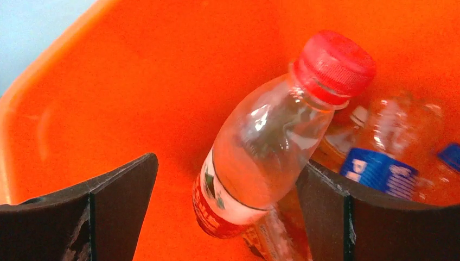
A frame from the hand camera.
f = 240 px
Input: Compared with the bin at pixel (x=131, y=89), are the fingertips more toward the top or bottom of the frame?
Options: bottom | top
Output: bottom
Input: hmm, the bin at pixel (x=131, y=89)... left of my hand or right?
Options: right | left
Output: left
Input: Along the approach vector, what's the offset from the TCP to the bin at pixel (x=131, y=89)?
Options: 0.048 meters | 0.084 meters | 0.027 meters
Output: 0.084 meters
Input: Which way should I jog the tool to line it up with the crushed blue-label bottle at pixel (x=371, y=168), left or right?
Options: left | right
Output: right
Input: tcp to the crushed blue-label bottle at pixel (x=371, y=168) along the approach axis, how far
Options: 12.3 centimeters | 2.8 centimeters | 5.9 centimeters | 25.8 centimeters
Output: 2.8 centimeters
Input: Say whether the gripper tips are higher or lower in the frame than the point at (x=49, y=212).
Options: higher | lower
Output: higher
